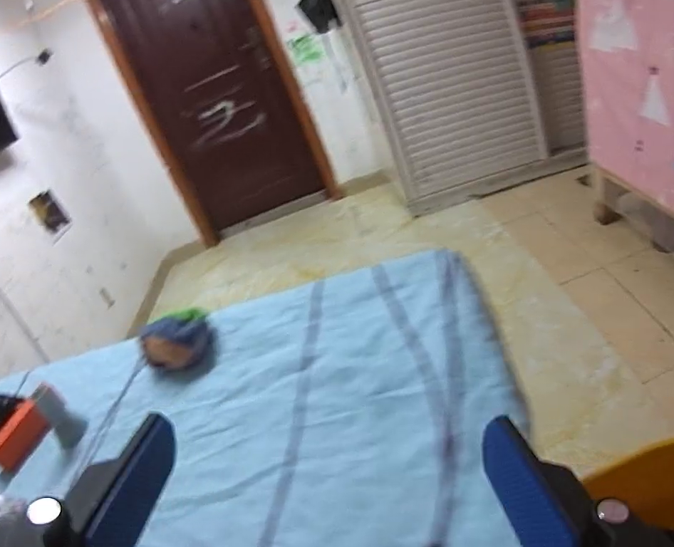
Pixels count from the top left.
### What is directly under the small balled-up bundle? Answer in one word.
Cloth

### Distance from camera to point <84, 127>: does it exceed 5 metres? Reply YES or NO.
NO.

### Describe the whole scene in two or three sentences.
A tilted, slightly blurry view shows a room with a light blue cloth with darker stripes spread over a surface in the foreground, and a small balled-up bundle on it. Behind it are a tiled floor, a dark brown door in a marked white wall, and a pale slatted panel. Something pink stands at the right, and two gripper fingers show at the bottom.

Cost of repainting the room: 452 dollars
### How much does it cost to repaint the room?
Repainting the room costs 452 dollars.

